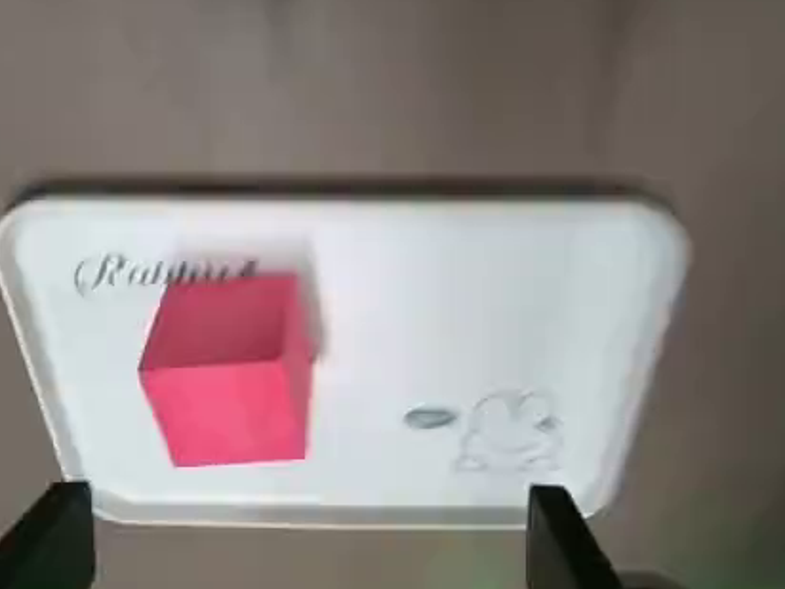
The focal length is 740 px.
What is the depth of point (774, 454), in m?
0.411
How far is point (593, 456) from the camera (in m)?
0.411
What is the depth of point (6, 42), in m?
0.287
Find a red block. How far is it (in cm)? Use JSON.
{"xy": [225, 368], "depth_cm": 30.0}
